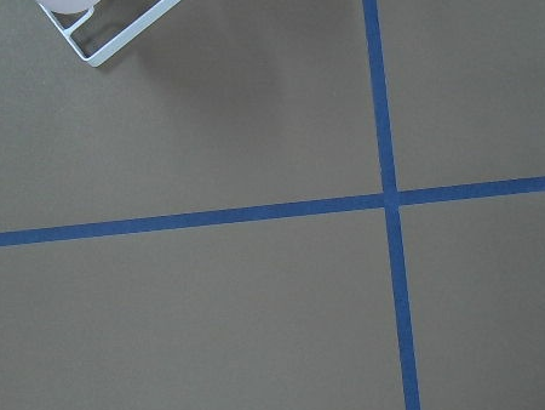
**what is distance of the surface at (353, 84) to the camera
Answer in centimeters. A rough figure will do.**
Looks like 40 centimeters.

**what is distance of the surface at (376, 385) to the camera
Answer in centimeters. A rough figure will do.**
Looks like 38 centimeters.

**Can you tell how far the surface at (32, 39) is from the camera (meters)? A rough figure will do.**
About 0.44 meters from the camera.

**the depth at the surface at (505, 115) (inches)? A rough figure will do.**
Roughly 15 inches.

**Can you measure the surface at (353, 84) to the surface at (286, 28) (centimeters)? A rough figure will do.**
Somewhere around 6 centimeters.

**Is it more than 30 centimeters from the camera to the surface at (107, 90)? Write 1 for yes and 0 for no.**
1

